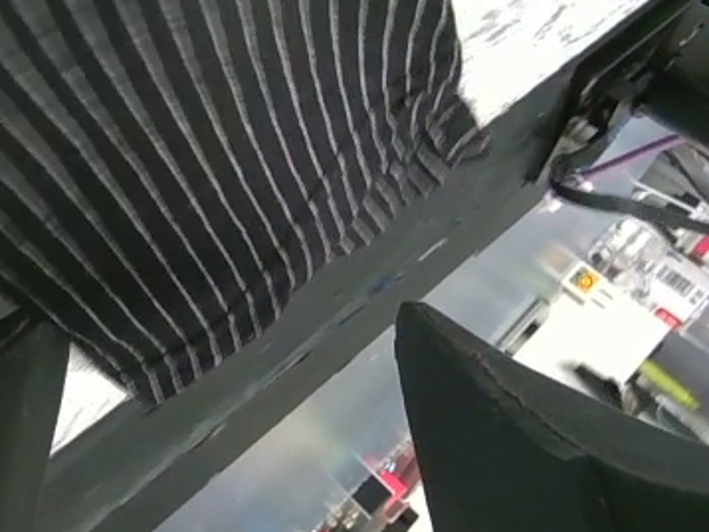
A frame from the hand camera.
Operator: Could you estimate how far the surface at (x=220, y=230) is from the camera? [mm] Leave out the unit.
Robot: 165
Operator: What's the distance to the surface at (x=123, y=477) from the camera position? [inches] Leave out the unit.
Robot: 9.3
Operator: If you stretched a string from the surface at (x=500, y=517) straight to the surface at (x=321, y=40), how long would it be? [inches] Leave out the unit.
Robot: 3.7
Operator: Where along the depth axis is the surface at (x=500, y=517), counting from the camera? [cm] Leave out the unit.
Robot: 9.7
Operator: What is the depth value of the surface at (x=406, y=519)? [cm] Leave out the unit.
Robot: 89.6
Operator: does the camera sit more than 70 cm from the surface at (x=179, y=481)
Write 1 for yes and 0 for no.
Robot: 0
